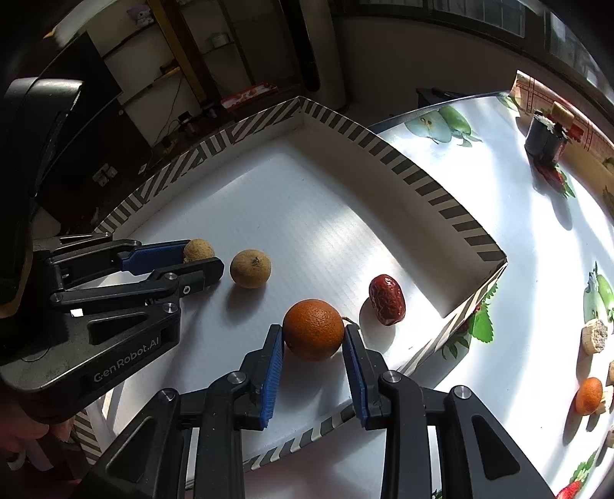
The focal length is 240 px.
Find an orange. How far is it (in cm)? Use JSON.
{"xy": [313, 330], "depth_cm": 10.8}
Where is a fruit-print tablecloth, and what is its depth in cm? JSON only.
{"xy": [479, 184], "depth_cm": 16.7}
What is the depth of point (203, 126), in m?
1.209
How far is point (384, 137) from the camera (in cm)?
19.5
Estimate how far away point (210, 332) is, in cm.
14.5
